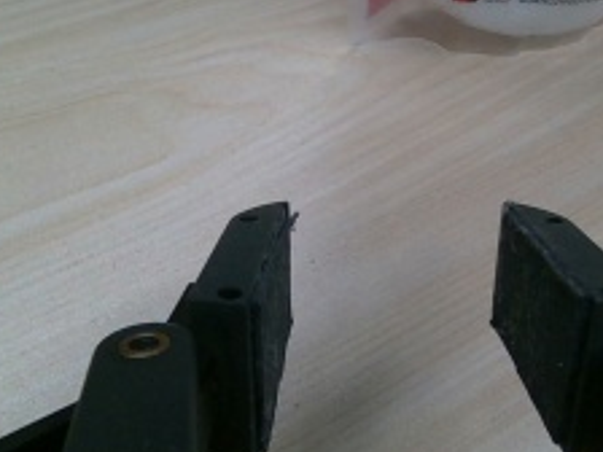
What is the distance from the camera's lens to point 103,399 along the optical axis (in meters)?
0.066

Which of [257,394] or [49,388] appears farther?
[49,388]

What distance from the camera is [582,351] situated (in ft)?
0.246

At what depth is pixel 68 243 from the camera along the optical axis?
0.494 feet

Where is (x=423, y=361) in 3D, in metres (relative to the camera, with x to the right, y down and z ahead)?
(0.029, 0.032, 0.136)

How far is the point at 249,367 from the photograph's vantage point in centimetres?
8.0

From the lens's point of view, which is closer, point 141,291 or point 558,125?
point 141,291

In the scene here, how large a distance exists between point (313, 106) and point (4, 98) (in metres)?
0.087

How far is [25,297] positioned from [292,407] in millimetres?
68

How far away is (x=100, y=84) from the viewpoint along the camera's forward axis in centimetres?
17.8

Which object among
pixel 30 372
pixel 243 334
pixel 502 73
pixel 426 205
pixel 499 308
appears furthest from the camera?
pixel 502 73

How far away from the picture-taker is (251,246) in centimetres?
9.3

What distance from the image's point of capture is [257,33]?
0.626 ft

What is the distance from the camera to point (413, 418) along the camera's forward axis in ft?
0.424

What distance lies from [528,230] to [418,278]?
54 millimetres

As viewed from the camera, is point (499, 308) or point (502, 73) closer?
point (499, 308)

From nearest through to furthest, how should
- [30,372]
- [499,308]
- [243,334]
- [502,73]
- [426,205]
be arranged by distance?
[243,334] → [499,308] → [30,372] → [426,205] → [502,73]

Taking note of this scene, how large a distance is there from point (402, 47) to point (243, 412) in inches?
5.64

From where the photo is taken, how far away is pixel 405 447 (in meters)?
0.126

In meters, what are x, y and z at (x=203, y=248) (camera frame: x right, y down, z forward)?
(-0.024, 0.006, 0.151)

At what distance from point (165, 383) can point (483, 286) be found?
101 millimetres

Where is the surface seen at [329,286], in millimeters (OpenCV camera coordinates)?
(7, 15, 146)

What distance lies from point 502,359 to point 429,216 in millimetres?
43
